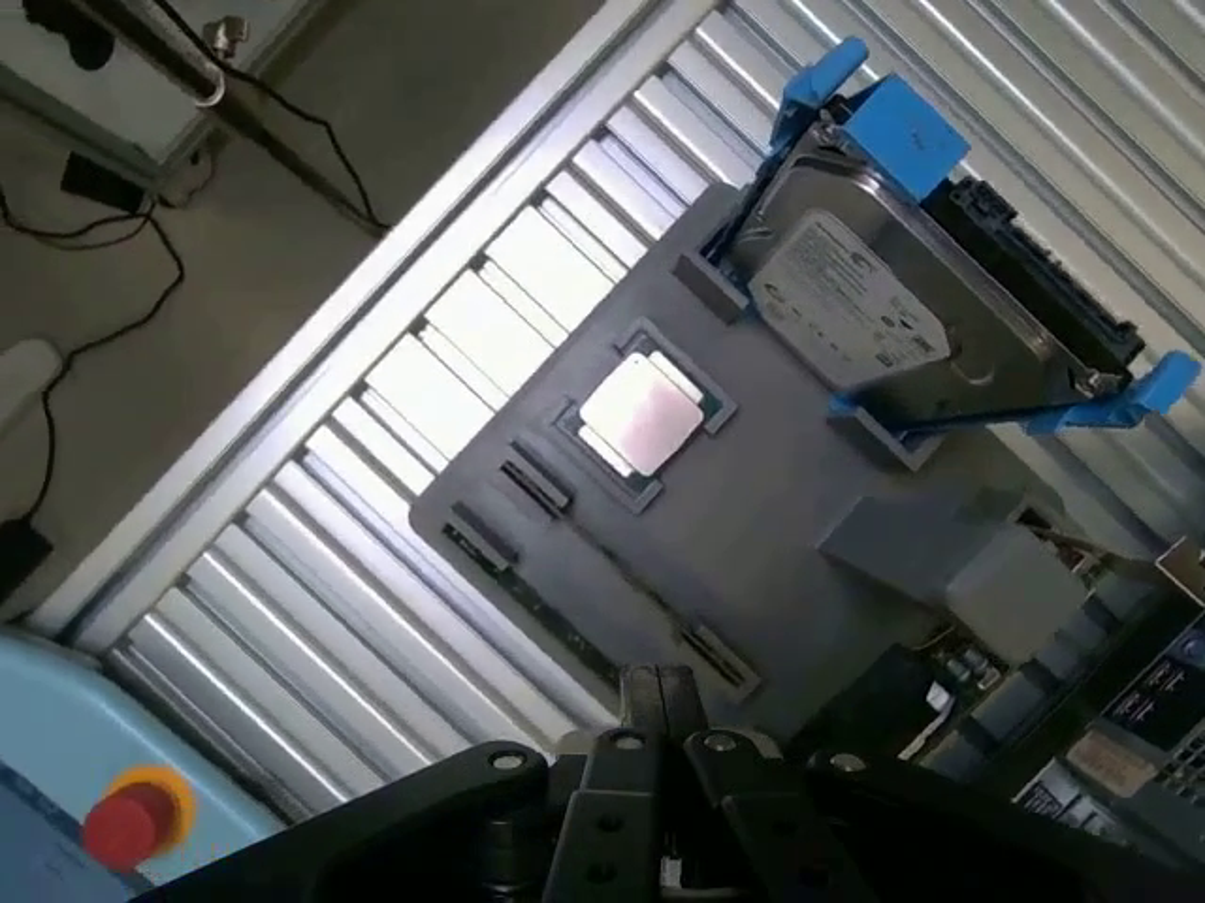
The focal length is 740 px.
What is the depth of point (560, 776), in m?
0.105
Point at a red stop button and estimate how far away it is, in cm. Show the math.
Position in the image: (132, 823)
Endpoints: (109, 794), (151, 854)
Size in the image = sqrt((151 - 109)^2 + (854 - 794)^2) = 73 px
Physical size ≈ 2.8 cm
Distance from the camera = focal length * physical size / size in the image = 740 * 2.8 / 73 = 28.4 cm
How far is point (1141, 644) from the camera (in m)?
0.318
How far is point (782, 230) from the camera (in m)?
0.233
